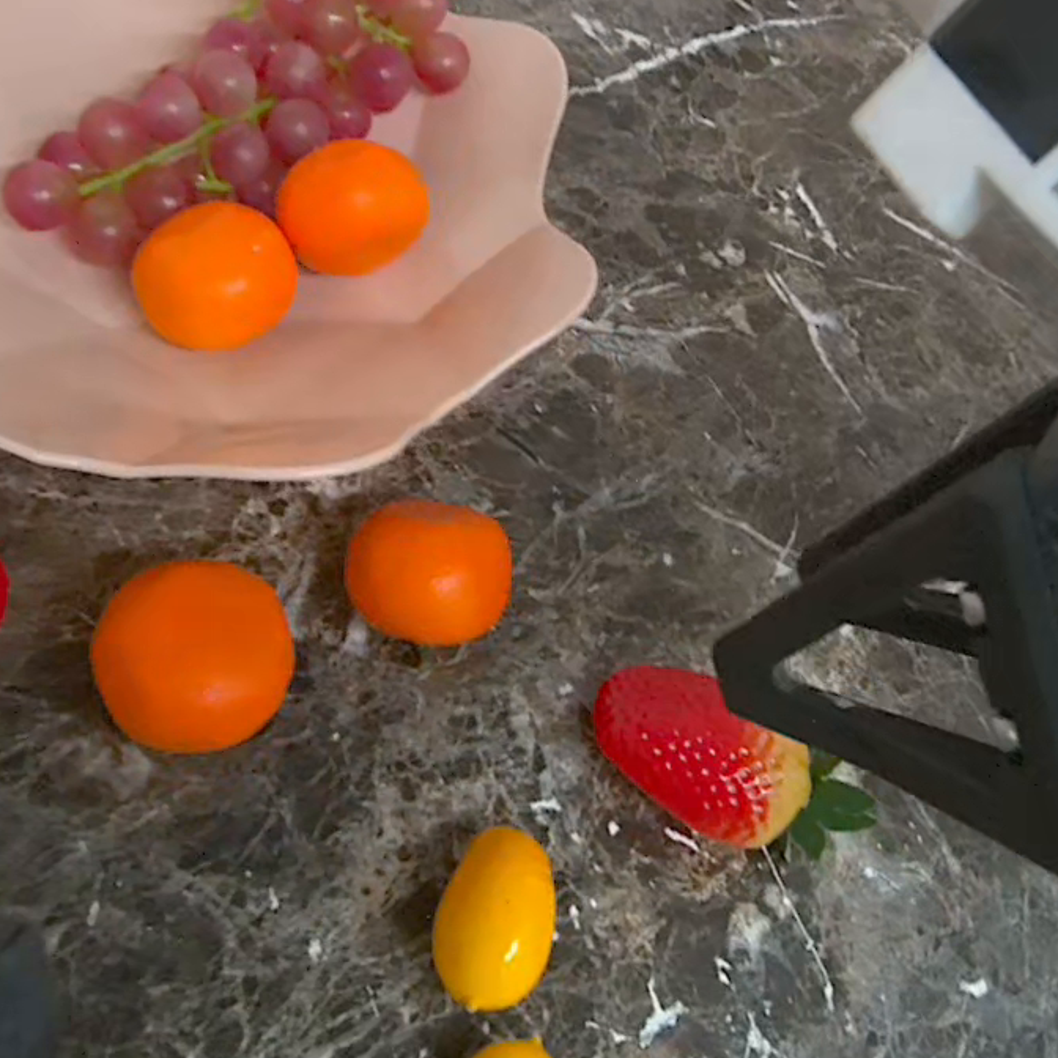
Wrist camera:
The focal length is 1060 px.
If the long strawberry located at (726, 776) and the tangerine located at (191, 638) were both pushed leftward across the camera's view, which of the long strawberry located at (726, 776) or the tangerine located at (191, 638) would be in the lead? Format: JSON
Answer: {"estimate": "the tangerine"}
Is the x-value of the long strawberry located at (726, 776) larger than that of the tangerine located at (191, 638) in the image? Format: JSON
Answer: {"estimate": "yes"}
